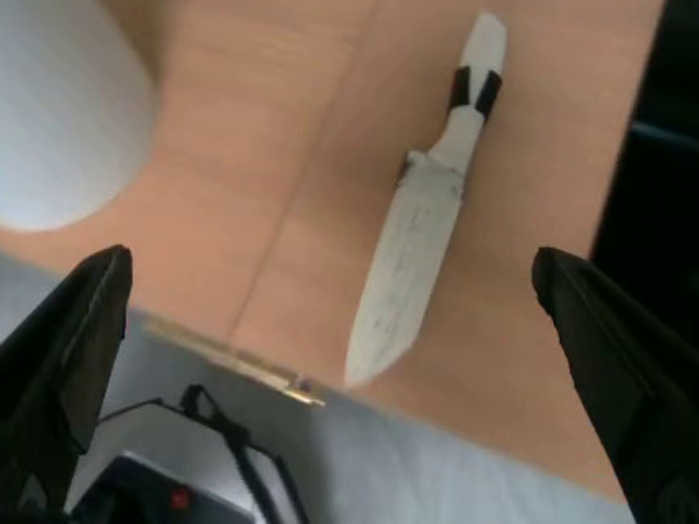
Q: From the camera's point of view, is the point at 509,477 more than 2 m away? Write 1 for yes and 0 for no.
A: 0
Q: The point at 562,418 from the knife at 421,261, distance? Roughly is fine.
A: 0.14 m
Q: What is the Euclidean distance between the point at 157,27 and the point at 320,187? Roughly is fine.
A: 0.21 m
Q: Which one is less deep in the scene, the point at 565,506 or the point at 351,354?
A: the point at 351,354
